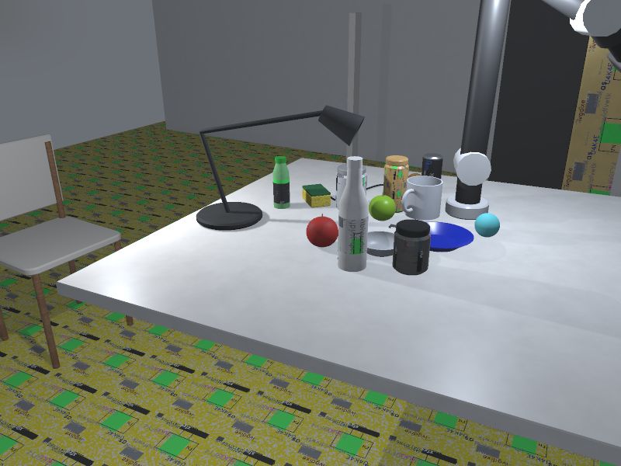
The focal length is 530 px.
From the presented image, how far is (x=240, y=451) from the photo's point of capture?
1.77m

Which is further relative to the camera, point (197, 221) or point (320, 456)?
point (320, 456)

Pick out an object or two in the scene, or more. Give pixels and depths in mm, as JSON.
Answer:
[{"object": "bottle", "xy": [281, 183], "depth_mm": 1411}, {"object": "ball", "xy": [487, 224], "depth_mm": 1219}, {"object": "jar", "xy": [396, 179], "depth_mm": 1364}, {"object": "sponge", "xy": [316, 196], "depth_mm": 1435}]

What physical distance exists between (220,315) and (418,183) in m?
0.70

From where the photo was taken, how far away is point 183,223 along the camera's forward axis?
1347mm

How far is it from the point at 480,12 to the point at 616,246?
0.61m

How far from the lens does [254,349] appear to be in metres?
0.88

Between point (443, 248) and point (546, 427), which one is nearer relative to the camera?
point (546, 427)

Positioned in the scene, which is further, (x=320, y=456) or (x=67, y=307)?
(x=67, y=307)

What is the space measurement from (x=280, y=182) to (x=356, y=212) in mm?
417

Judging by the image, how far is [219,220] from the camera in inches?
51.61

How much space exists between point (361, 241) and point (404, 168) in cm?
36.6

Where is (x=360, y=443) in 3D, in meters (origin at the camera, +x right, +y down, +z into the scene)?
(0.169, 0.712, 1.796)

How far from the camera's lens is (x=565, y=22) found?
190.7 cm

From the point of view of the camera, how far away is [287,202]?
1.44 meters

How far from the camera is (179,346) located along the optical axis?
232.7 cm

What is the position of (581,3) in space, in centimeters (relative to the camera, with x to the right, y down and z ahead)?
(53.6, -45.3, 105.0)

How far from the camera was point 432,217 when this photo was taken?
1.36 m
